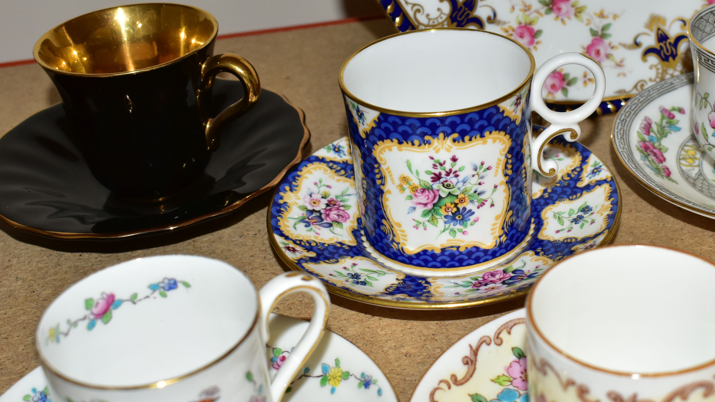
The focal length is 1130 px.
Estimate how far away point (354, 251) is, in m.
0.36
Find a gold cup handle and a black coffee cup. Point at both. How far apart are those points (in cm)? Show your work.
Gold cup handle: pixel (235, 107), depth: about 39.7 cm
Black coffee cup: pixel (142, 93), depth: about 36.3 cm
Gap across the image: about 2.3 cm
Depth gap = 39.7 - 36.3 = 3.4 cm
Total distance = sqrt(gap across the image^2 + depth gap^2) = sqrt(2.3^2 + 3.4^2) = 4.1 cm
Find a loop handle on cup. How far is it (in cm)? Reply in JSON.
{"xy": [310, 332], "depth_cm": 29.5}
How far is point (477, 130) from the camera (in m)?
0.33
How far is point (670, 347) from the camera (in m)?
0.29
